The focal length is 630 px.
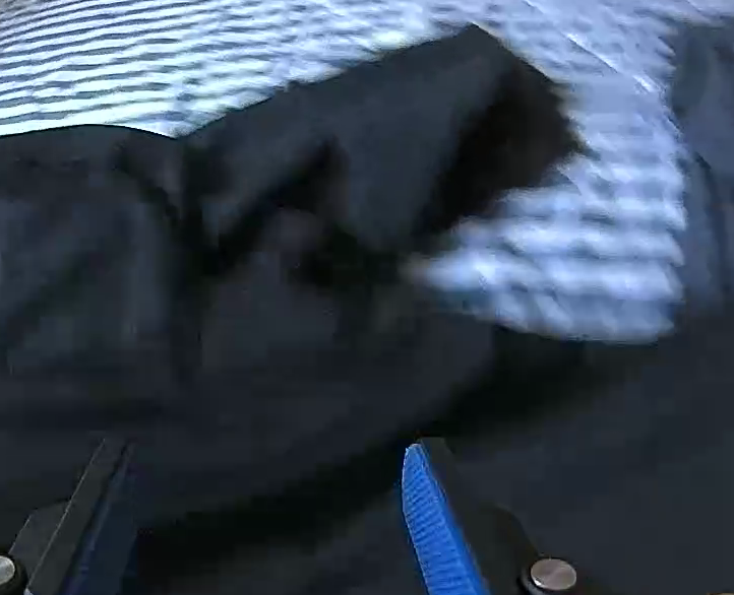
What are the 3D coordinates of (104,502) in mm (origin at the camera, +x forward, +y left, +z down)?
(87, 39, 32)

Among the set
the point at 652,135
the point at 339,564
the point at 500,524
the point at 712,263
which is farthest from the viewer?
the point at 652,135

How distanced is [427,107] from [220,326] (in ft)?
0.524

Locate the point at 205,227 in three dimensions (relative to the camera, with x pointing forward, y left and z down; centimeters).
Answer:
(29.9, 7.8, -3.4)

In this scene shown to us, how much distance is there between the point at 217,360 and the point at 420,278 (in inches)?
3.78

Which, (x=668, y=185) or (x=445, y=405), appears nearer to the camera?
(x=445, y=405)

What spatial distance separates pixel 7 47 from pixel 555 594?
2.106 feet

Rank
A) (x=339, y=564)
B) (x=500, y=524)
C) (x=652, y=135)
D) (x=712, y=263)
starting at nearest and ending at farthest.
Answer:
(x=500, y=524) < (x=339, y=564) < (x=712, y=263) < (x=652, y=135)

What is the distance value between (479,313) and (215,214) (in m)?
0.135

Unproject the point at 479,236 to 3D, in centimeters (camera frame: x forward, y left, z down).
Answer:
(29.2, -5.3, -2.8)

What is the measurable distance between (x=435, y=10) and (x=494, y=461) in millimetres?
322

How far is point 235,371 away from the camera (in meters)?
0.253

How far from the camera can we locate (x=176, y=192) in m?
0.312

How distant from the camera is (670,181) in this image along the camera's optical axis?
29.3 cm

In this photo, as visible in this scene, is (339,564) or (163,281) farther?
(163,281)

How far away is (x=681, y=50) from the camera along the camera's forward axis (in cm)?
32.9

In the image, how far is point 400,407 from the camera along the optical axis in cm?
23.3

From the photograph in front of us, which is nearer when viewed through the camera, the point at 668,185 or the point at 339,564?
the point at 339,564

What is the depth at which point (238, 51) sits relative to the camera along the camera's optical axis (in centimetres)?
41.9

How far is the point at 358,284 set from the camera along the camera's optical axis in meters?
0.280

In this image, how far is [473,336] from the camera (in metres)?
0.254

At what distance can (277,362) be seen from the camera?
0.253 meters

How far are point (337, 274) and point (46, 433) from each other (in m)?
0.145
